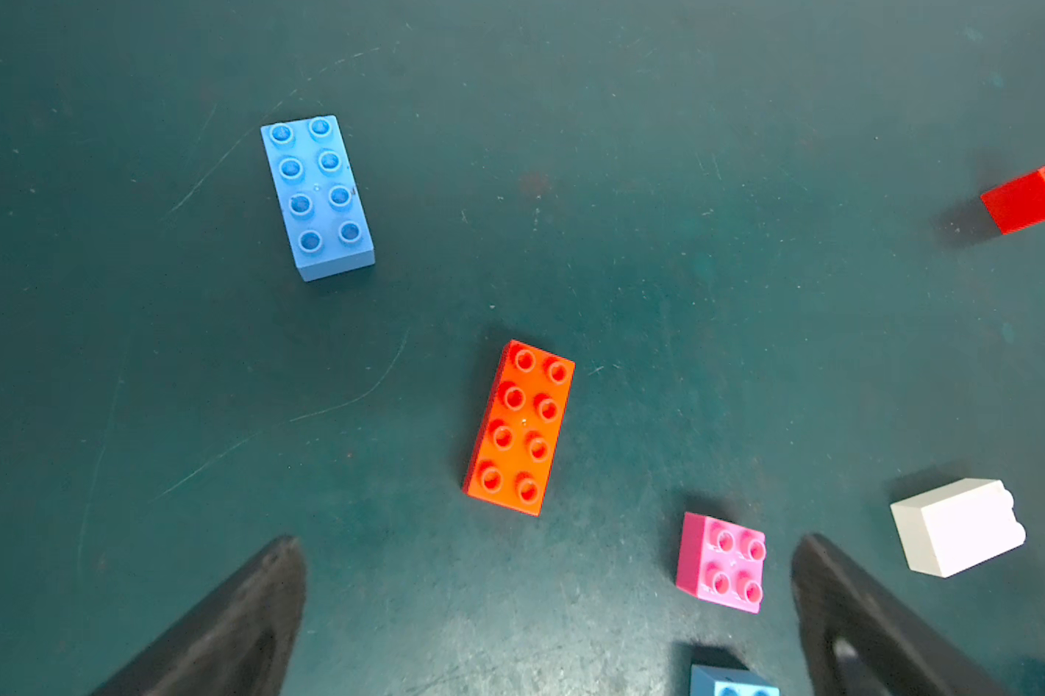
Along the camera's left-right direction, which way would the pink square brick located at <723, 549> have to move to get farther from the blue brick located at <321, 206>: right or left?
right
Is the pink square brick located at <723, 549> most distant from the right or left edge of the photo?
left
